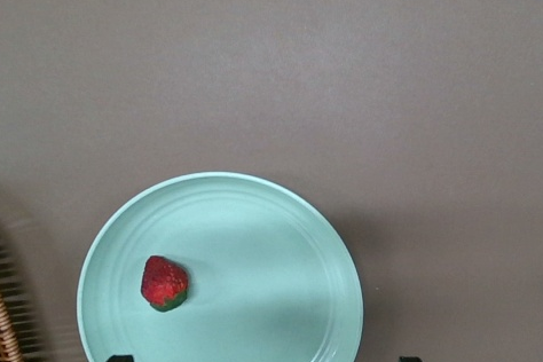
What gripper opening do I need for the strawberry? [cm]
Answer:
About 3.1cm across.
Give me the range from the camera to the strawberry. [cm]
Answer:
Close to 30.1cm.
